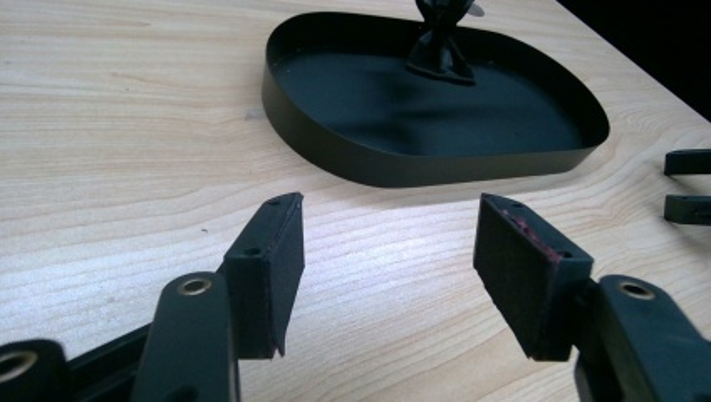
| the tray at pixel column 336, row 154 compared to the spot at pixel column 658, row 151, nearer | The tray at pixel column 336, row 154 |
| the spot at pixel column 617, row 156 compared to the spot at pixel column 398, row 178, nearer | The spot at pixel column 398, row 178 |
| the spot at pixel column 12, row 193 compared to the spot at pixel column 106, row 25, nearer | The spot at pixel column 12, row 193 |
